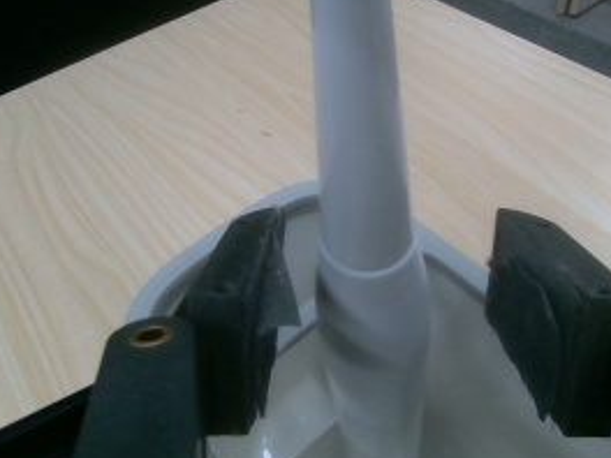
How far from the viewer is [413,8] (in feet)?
1.338

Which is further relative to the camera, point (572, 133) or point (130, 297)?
point (572, 133)

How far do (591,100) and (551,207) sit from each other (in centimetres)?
10.2

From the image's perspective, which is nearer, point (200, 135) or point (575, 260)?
point (575, 260)

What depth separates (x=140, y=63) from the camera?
15.84 inches

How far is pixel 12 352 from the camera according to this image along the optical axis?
256 mm

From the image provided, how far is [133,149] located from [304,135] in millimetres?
114

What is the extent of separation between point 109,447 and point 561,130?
1.049 feet

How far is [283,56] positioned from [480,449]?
307 millimetres

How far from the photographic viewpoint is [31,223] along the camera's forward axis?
0.308 meters

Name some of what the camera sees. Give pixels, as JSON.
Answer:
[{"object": "white brush handle", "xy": [362, 167]}]

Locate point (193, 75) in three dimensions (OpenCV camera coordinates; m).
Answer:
(-0.085, -0.117, 0.385)

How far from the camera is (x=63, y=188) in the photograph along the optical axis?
32.2cm

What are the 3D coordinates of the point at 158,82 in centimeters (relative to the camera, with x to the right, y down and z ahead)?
(-11.0, -11.1, 38.4)

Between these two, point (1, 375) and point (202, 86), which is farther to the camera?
point (202, 86)

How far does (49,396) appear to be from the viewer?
23.8 cm

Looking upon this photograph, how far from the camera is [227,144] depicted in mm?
328

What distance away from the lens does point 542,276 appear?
0.253 feet
